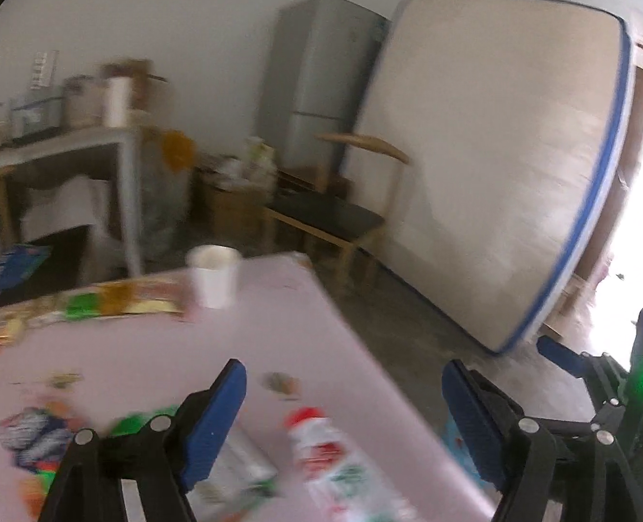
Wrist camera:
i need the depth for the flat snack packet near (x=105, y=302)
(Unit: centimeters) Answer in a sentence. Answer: The flat snack packet near (x=105, y=302) is at a depth of 40.1 cm.
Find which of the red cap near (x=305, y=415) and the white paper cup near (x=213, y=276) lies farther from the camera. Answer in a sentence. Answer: Of the red cap near (x=305, y=415) and the white paper cup near (x=213, y=276), the more remote from the camera is the white paper cup.
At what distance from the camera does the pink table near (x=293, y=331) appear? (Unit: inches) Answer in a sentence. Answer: In camera coordinates, the pink table near (x=293, y=331) has a depth of 18.5 in.
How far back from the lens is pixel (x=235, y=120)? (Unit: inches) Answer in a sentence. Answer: Pixel (x=235, y=120) has a depth from the camera of 79.6 in.
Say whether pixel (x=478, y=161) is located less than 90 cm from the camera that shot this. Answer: No.
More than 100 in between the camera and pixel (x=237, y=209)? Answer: No.
